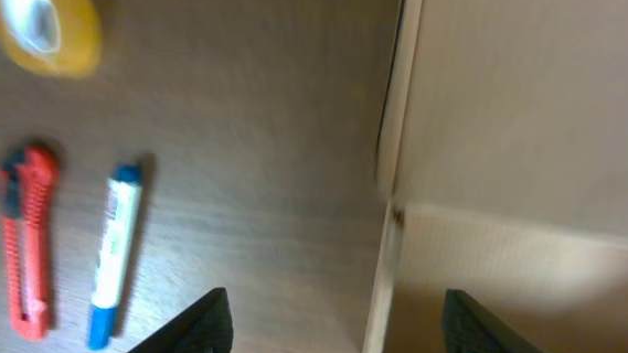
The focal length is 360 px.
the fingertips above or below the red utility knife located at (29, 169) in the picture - below
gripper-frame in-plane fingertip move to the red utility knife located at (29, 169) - left: 20.1 cm and down: 2.1 cm
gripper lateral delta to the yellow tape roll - left: 16.6 cm
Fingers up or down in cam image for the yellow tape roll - up
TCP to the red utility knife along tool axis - 13.7 cm
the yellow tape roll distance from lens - 20.0 cm
